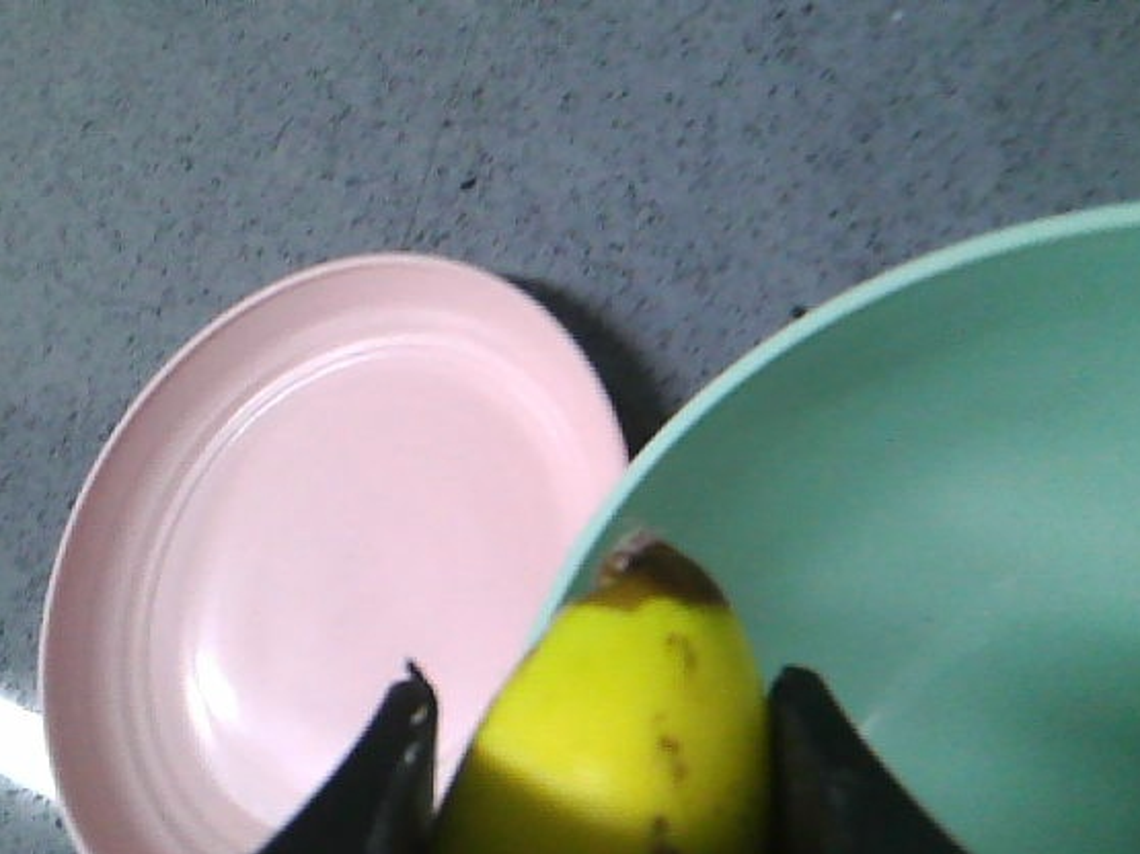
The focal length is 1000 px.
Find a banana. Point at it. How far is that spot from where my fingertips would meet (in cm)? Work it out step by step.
Where the fingertips would meet: at (570, 744), depth ≈ 11.7 cm
Banana: at (600, 836), depth ≈ 8.2 cm
Ahead = object depth − fingertip depth = 8.2 − 11.7 = -3.5 cm
Right of the fingertips ≈ 0.2 cm
Down from the fingertips ≈ -0.2 cm
Straight-line distance = √(ahead² + right² + down²) = √((-3.5)² + 0.2² + (-0.2)²) = 3.5 cm
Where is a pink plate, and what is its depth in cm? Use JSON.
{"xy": [348, 491], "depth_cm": 31.7}
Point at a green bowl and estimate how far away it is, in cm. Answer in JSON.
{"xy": [941, 491], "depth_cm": 20.4}
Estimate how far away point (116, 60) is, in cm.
46.2
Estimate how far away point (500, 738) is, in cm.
9.4
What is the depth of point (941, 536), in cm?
20.9
